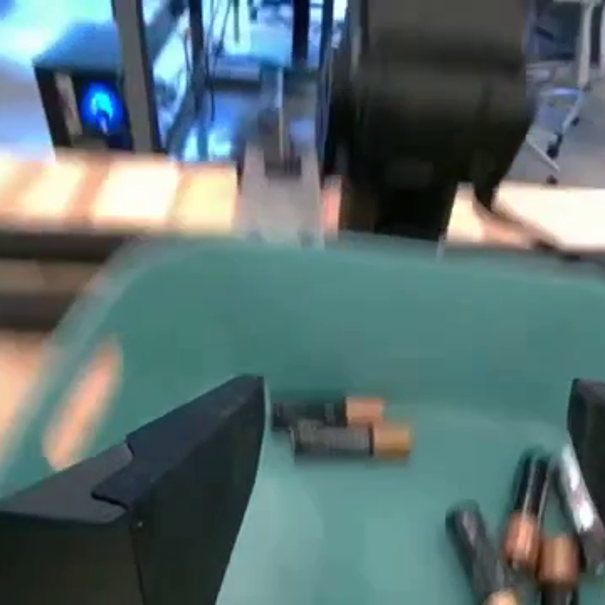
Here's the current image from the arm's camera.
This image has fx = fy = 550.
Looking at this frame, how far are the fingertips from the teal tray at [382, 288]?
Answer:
Approximately 10.9 centimetres.
